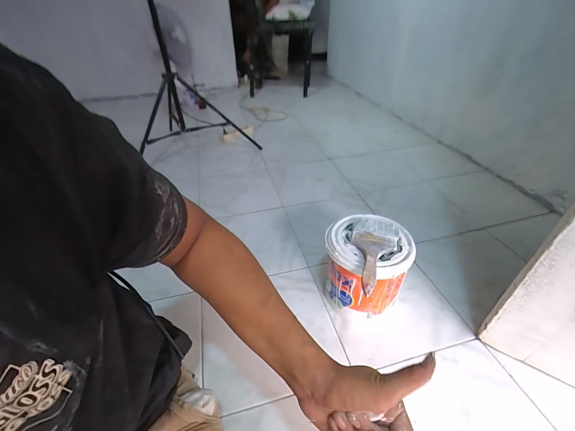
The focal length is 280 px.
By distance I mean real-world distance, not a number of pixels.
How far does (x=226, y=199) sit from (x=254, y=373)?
0.70 meters

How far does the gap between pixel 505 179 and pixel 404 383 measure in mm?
1306

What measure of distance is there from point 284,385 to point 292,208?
2.063 ft

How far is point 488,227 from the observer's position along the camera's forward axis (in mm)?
975

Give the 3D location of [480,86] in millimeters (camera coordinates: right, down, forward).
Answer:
(913, -612, 1304)

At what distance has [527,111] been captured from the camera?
129.6cm

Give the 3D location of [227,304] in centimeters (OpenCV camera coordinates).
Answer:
(-7.5, 11.1, 34.4)

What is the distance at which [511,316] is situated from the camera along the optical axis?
0.56 metres

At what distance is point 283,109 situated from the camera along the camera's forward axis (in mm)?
2158

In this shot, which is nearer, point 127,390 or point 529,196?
point 127,390

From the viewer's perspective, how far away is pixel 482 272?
80.2 centimetres

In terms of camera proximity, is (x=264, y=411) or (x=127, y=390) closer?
(x=127, y=390)

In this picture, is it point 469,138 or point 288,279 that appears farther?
point 469,138

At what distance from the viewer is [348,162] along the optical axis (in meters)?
1.35

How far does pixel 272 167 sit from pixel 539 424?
1.19 m

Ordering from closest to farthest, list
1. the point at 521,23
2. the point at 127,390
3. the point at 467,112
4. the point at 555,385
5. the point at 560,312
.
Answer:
the point at 127,390 < the point at 560,312 < the point at 555,385 < the point at 521,23 < the point at 467,112

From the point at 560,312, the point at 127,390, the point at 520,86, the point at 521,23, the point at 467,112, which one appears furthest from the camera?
the point at 467,112

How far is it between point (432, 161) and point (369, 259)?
1060 mm

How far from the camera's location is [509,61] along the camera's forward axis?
3.915 feet

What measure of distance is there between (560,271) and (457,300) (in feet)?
0.97

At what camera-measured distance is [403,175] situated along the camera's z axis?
1275 mm

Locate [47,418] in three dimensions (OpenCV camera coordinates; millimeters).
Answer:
(-159, 135, 182)

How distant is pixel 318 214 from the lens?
1009 millimetres
